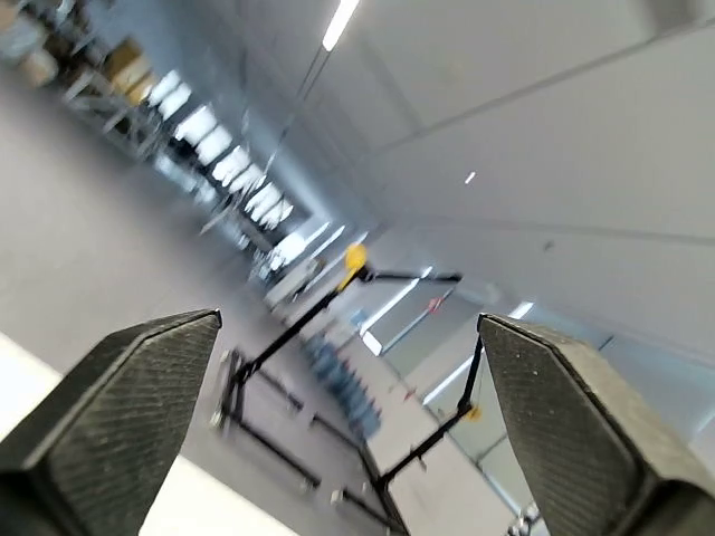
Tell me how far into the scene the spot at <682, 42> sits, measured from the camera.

The spot at <682, 42> sits about 130.5 cm away.

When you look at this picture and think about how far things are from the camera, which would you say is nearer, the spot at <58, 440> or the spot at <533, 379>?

The spot at <58, 440>.

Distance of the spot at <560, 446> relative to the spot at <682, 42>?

~203.4 cm

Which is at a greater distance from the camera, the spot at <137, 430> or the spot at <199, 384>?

It's the spot at <199, 384>.

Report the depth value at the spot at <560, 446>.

About 6.4 cm from the camera.

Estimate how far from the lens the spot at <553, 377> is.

6.6 cm, roughly.

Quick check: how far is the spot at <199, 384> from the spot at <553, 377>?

Close to 8.5 cm.

